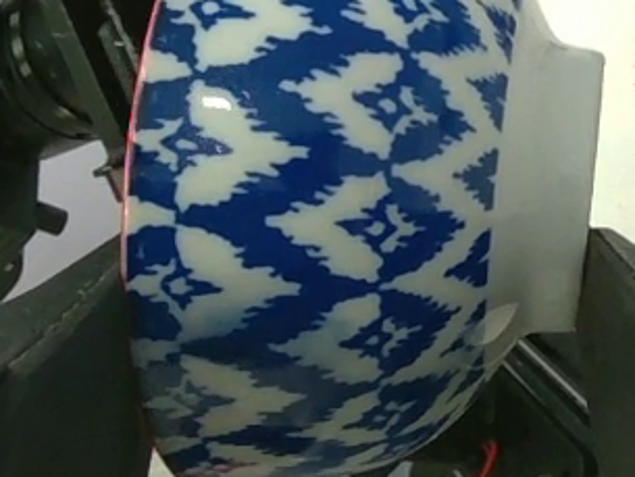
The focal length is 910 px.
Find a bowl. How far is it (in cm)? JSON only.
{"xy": [359, 165], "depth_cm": 11.3}
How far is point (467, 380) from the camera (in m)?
0.136
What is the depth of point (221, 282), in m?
0.111
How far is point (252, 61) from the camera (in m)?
0.112
